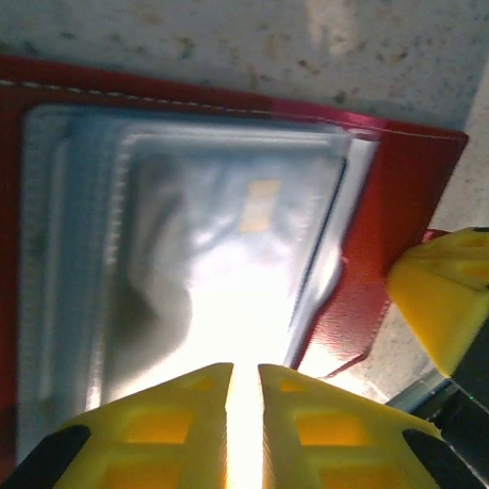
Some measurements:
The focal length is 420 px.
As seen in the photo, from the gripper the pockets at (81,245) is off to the left.
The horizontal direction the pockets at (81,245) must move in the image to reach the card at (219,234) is right.
